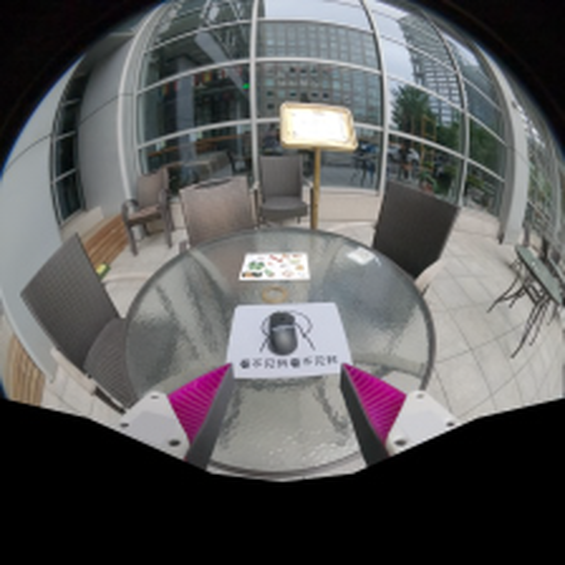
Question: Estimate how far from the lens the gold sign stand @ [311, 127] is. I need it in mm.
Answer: 1014

